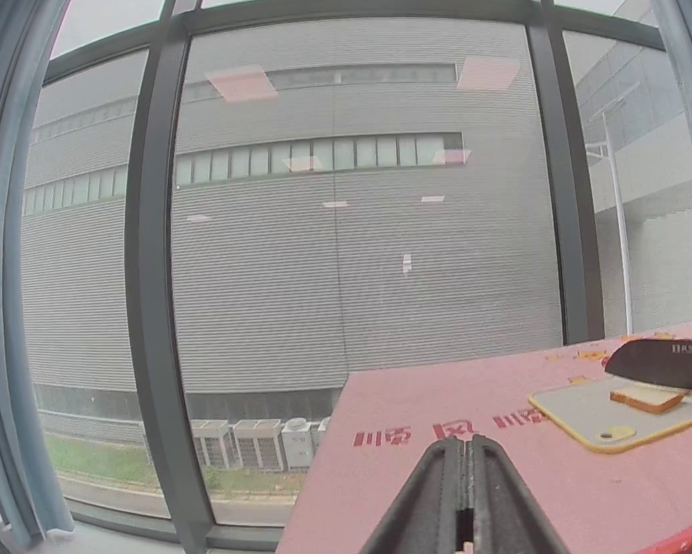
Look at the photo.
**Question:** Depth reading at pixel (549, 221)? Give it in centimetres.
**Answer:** 108.0

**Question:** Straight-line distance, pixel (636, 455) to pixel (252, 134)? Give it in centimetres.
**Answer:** 134.3

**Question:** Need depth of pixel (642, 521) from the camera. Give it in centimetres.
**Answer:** 14.7

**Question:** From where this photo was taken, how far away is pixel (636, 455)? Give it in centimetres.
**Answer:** 22.0

